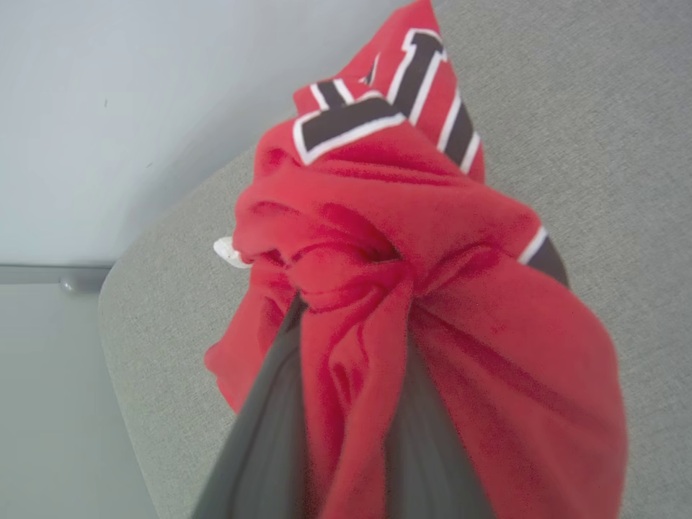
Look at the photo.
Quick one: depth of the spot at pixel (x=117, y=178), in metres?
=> 0.485
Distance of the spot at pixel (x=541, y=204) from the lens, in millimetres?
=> 255
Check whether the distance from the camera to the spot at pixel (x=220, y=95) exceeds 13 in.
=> yes
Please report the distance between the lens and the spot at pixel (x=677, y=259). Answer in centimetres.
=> 22.2
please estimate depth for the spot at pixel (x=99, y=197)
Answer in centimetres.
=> 50.5
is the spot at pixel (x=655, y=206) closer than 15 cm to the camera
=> no
